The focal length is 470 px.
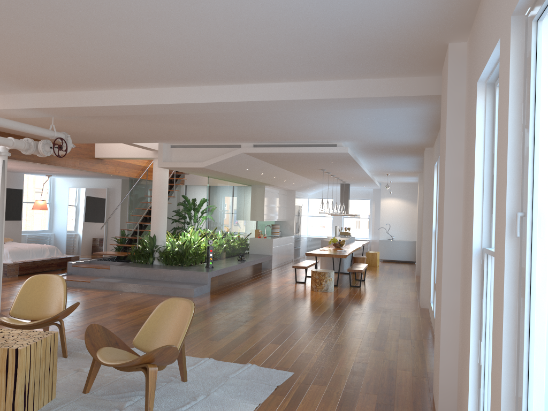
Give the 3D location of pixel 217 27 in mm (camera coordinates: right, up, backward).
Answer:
(-398, 1255, -3346)

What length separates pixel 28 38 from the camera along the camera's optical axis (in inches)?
146

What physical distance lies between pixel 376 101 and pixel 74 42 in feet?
8.95

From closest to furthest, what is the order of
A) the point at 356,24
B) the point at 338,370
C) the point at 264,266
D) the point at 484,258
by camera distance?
1. the point at 484,258
2. the point at 356,24
3. the point at 338,370
4. the point at 264,266

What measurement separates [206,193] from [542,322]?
511 inches

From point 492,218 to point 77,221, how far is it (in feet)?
43.4

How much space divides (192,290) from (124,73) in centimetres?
456

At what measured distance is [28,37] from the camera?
3669mm

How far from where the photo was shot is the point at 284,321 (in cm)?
664

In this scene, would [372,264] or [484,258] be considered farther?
[372,264]

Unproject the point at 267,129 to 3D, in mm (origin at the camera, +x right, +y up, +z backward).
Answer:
(-96, 1092, -6843)

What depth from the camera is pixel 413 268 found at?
14.2m

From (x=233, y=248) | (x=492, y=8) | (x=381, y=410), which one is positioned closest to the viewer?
(x=492, y=8)

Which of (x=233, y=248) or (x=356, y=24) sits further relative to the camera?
(x=233, y=248)

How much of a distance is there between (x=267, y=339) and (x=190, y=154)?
407cm

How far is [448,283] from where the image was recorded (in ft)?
11.3

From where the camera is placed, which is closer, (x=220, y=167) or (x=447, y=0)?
(x=447, y=0)

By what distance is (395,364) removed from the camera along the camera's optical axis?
191 inches

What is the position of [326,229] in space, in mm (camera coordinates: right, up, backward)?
(1976, -893, -17790)

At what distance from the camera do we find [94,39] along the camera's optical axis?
368 centimetres

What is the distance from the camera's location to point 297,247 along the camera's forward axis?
15.8 metres

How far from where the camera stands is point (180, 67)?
14.1ft

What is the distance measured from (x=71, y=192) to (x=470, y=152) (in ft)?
43.3
